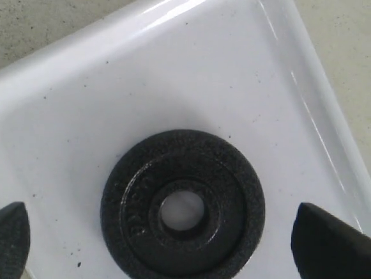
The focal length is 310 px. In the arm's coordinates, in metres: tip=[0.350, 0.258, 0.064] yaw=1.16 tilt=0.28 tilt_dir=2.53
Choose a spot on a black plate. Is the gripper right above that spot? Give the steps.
Black plate: pixel (183, 210)
Going straight down, the gripper lands at: (157, 189)
Gap right in the picture ≈ 0.017 m
Gap up in the picture ≈ -0.016 m
Picture right, in the arm's axes = (cos(yaw), sin(yaw)) = (cos(1.16), sin(1.16)) = (0.399, 0.917)
Picture up, in the arm's axes = (-sin(yaw), cos(yaw)) = (-0.917, 0.399)
Move = gap right × picture right + gap up × picture up = 0.017 × (0.399, 0.917) + (-0.016) × (-0.917, 0.399) = (0.021, 0.009) m
Goal = tip + move = (0.350, 0.258) + (0.021, 0.009) = (0.371, 0.267) m
Length of the move = √(0.021² + 0.009²) = 0.023 m
Lined up (within 0.02 m)? 0.023 ≥ 0.02, so no
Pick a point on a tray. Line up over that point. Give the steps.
Tray: pixel (153, 77)
Going straight down, the gripper lands at: (157, 189)
Gap right in the picture ≈ -0.003 m
Gap up in the picture ≈ 0.062 m
Picture right, in the arm's axes = (cos(yaw), sin(yaw)) = (cos(1.16), sin(1.16)) = (0.399, 0.917)
Picture up, in the arm's axes = (-sin(yaw), cos(yaw)) = (-0.917, 0.399)
Move = gap right × picture right + gap up × picture up = -0.003 × (0.399, 0.917) + 0.062 × (-0.917, 0.399) = (-0.058, 0.022) m
Goal = tip + move = (0.350, 0.258) + (-0.058, 0.022) = (0.292, 0.280) m
Length of the move = √((-0.058)² + 0.022²) = 0.062 m
Lined up before moving (within 0.02 m)? 0.062 ≥ 0.02, so no
